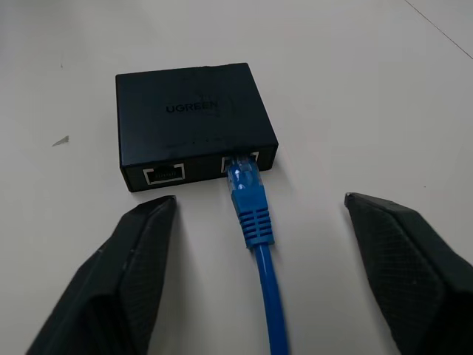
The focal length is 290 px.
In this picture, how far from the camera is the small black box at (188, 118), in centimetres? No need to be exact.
11
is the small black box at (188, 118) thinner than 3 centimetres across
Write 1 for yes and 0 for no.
0
